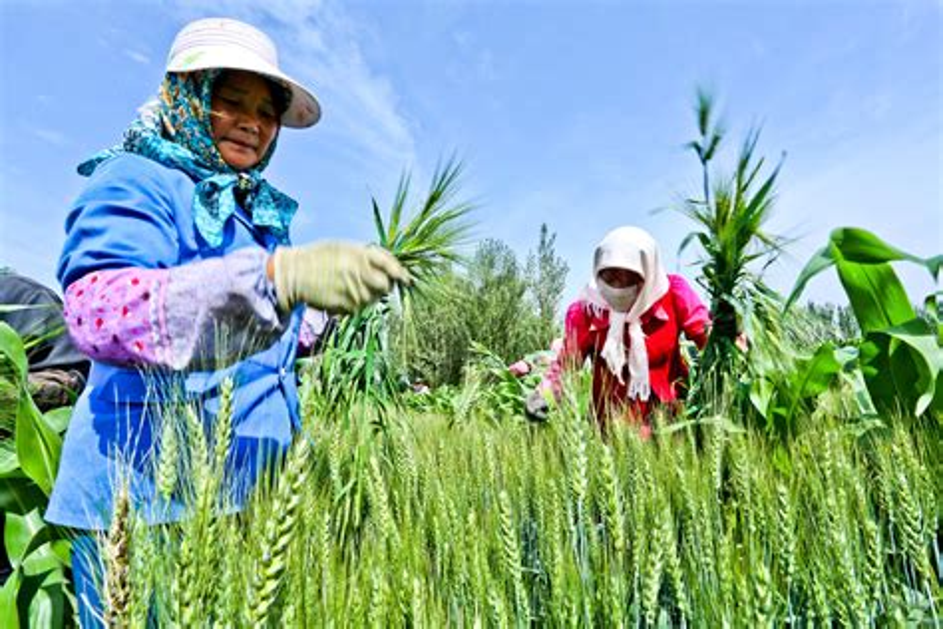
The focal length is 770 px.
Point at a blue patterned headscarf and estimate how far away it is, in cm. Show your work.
Position in the image: (201, 158)
Edge pixels: (144, 106), (287, 239)
Span in pixels = √((287 − 144)² + (239 − 106)²) = 195 px
Actual span ≈ 33.6 cm
Distance from the camera = focal length × actual span / span in pixels = 770 × 33.6 / 195 = 132.7 cm
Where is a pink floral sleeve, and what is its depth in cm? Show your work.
Position in the image: (176, 311)
Edge pixels: (66, 321), (287, 315)
Span in pixels = √((287 − 66)² + (321 − 315)²) = 221 px
Actual span ≈ 29.7 cm
Distance from the camera = focal length × actual span / span in pixels = 770 × 29.7 / 221 = 103.5 cm
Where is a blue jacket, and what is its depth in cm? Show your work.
Position in the image: (138, 397)
Edge pixels: (150, 162), (170, 520)
Span in pixels = √((170 − 150)² + (520 − 162)²) = 359 px
Actual span ≈ 55.0 cm
Distance from the camera = focal length × actual span / span in pixels = 770 × 55.0 / 359 = 118.0 cm
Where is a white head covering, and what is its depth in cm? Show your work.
Position in the image: (621, 313)
Edge pixels: (627, 227), (629, 397)
Span in pixels = √((629 − 627)² + (397 − 227)²) = 170 px
Actual span ≈ 60.3 cm
Distance from the camera = focal length × actual span / span in pixels = 770 × 60.3 / 170 = 273.1 cm
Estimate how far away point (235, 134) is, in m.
1.343
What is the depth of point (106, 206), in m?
1.111
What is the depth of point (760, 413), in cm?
174.0
